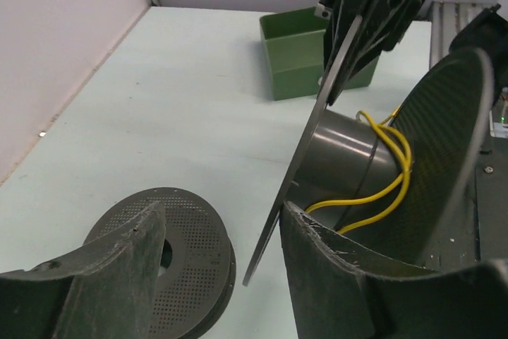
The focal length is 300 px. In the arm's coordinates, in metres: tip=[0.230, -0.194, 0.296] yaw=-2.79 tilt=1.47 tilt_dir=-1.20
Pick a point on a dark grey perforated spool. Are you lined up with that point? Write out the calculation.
Dark grey perforated spool: at (195, 284)
Going straight down, the gripper lands at: (265, 311)
Offset right in the image ≈ -0.073 m
Offset up in the image ≈ 0.021 m
Image right, in the arm's axes = (cos(yaw), sin(yaw)) = (cos(-2.79), sin(-2.79)) = (-0.939, -0.344)
Image up, in the arm's axes = (-sin(yaw), cos(yaw)) = (0.344, -0.939)
Move = offset right · image right + offset up · image up = -0.073 · (-0.939, -0.344) + 0.021 · (0.344, -0.939) = (0.076, 0.005) m
Goal = tip + move = (0.230, -0.194) + (0.076, 0.005) = (0.306, -0.189) m
Distance to move = √(0.076² + 0.005²) = 0.076 m
Lined up (within 0.02 m)? 0.076 ≥ 0.02, so no
